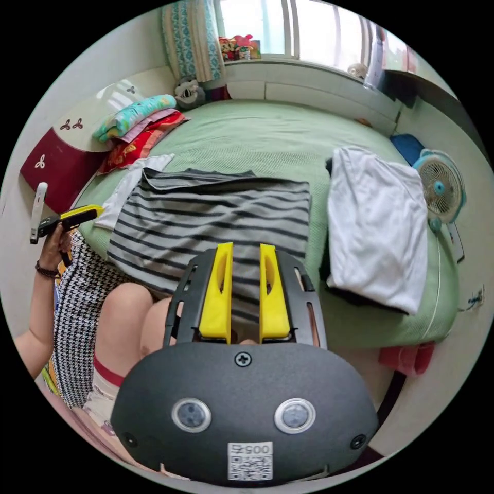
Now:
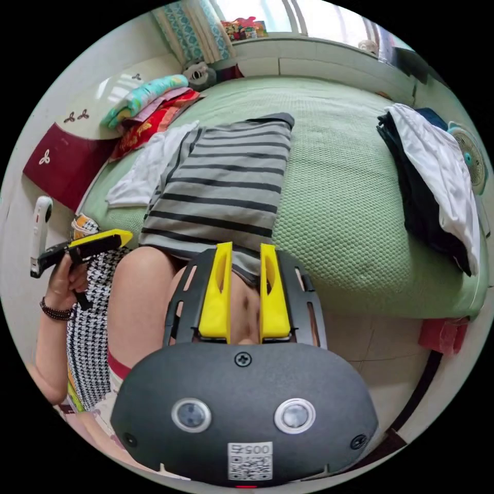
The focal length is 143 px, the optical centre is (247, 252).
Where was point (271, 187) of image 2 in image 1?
[205, 237]
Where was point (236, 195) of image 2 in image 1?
[181, 242]
